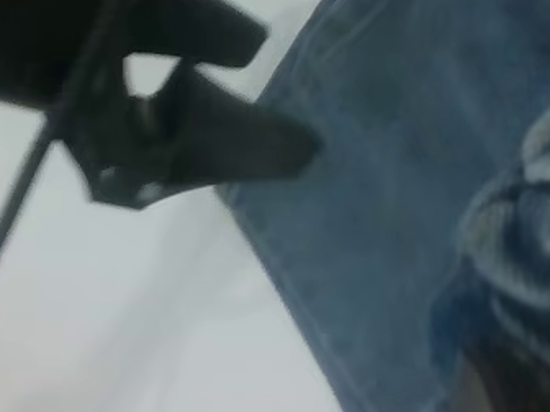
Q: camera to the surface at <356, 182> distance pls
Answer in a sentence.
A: It's 41.0 centimeters away.
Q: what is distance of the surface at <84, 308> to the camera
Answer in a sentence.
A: I'd estimate 55.3 centimeters.
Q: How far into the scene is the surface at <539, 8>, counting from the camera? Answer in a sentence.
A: I'd say 36.5 centimeters.
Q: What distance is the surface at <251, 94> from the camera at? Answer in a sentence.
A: It's 50.5 centimeters away.
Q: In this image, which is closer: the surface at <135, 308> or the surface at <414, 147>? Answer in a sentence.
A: That's the surface at <414, 147>.
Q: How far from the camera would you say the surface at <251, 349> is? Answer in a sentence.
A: Its depth is about 46.0 centimeters.
